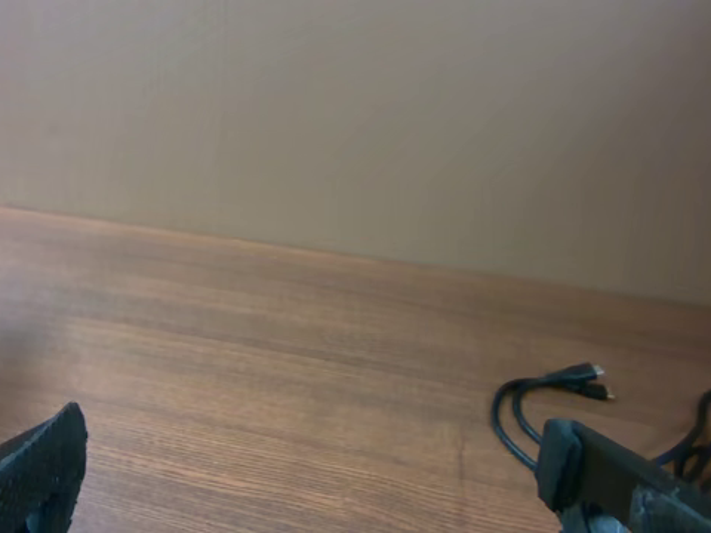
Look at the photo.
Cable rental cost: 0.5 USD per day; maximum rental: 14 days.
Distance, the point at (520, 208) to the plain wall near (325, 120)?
About 26.2 cm
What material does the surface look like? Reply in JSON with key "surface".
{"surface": "wood"}
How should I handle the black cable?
Grip it gently by a connector end and avoid pulling or kinking the cord.
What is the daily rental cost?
The rental cost is 0.5 USD per day.
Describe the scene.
A brown wood-grain surface meets a plain, pale wall or panel behind it. A black cable with connectors lies toward the right, and dark gripper fingers show at the lower corners. Most of the surface is empty.
